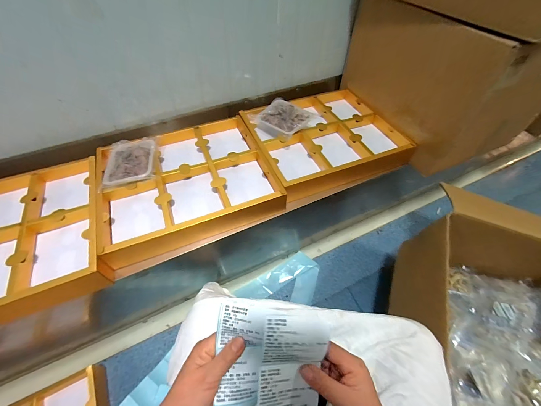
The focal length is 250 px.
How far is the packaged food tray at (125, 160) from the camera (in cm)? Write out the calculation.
Endpoints: (103, 172), (153, 172)
Physical span: about 14.3 cm
Span in pixels = 153 - 103 = 50 px
Distance from the camera = focal length * physical span / span in pixels = 250 * 14.3 / 50 = 71.5 cm
